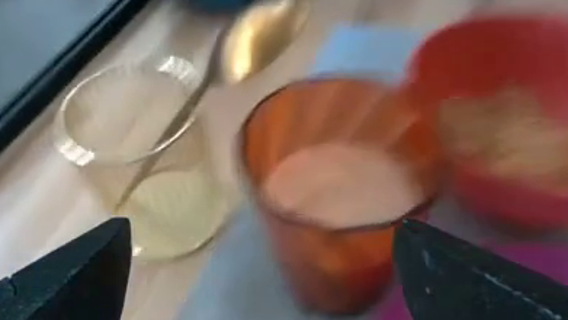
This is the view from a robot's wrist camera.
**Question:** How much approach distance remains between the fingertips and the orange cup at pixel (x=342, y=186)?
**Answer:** The orange cup at pixel (x=342, y=186) is 4.7 in ahead.

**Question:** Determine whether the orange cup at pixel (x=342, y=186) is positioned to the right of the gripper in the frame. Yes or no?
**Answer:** yes

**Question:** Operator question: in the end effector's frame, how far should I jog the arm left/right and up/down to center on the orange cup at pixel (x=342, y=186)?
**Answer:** The sideways and vertical offset from the gripper's axis to the orange cup at pixel (x=342, y=186) is 2.0 in to the right and 1.5 in down.

